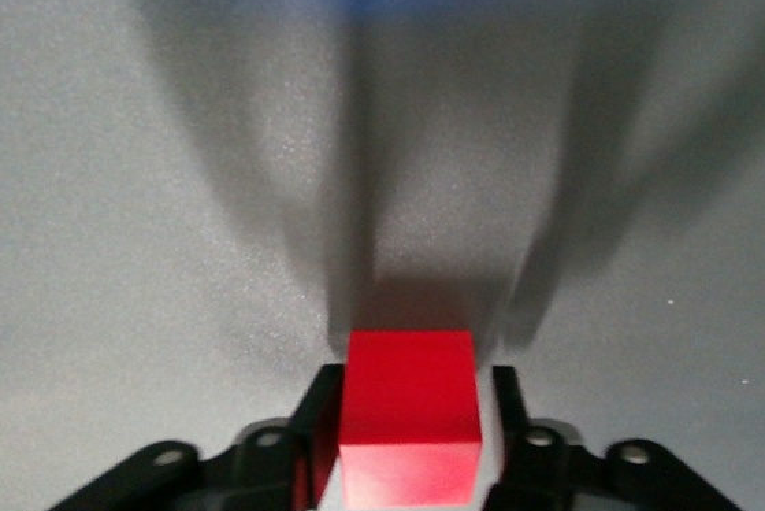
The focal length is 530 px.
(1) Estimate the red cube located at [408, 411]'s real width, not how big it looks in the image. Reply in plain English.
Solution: Best guess: 3.4 centimeters.
